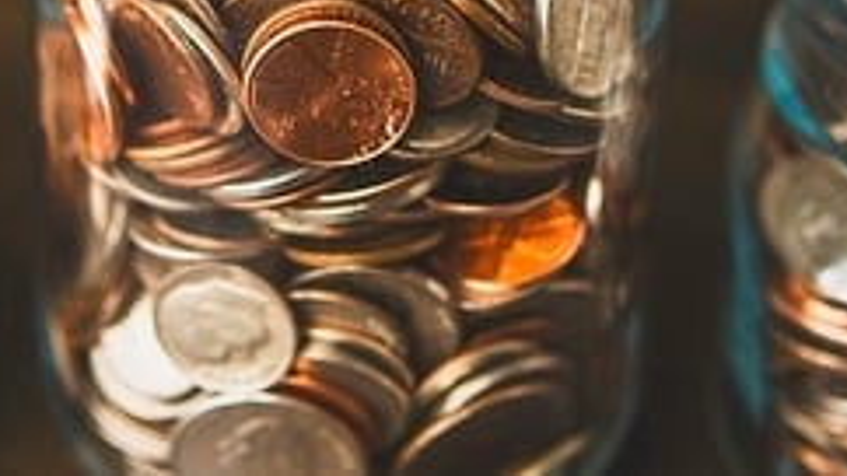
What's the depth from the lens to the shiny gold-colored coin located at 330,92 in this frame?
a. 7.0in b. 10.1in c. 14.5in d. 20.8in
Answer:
d. 20.8in
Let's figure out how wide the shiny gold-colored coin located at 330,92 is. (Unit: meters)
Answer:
0.019m
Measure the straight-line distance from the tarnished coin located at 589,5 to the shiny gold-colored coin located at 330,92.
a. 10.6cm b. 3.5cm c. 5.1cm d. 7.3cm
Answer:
b. 3.5cm
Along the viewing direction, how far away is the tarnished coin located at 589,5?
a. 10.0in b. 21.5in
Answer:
b. 21.5in
